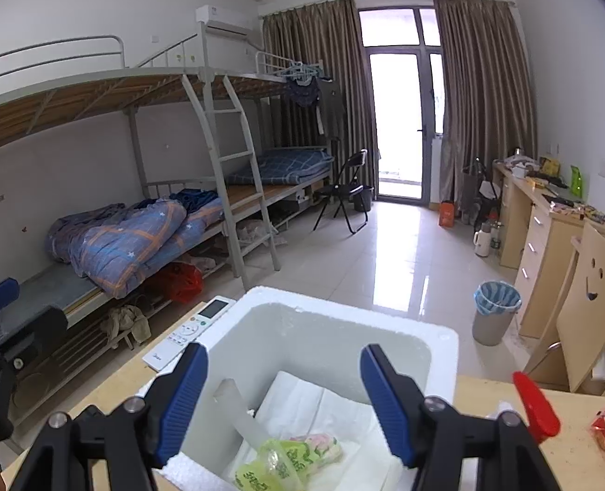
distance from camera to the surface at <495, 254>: 83.1 inches
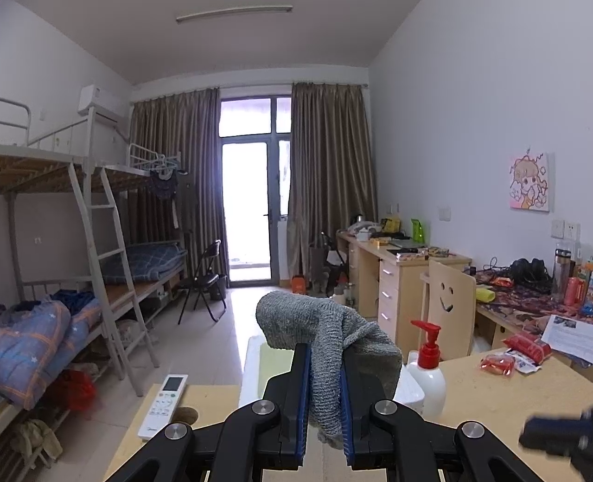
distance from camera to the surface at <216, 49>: 112.2 inches
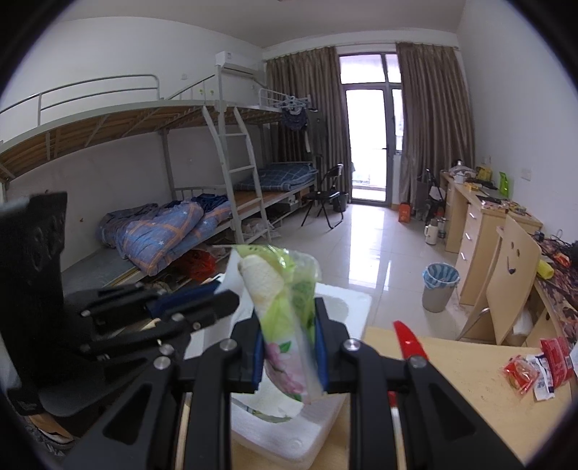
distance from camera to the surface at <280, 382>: 3.5 inches
